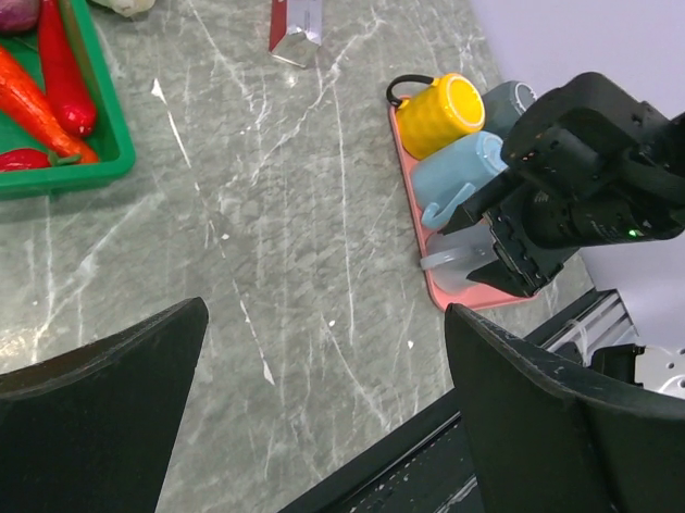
Measured from the camera, the point at <485, 246> is forty-eight centimetres away.
Given the point at <574, 175> and the point at <590, 298>, the farther one from the lens is the point at <590, 298>.
Looking at the point at <272, 333> and the point at <38, 119>, the camera sits closer to the point at <38, 119>.
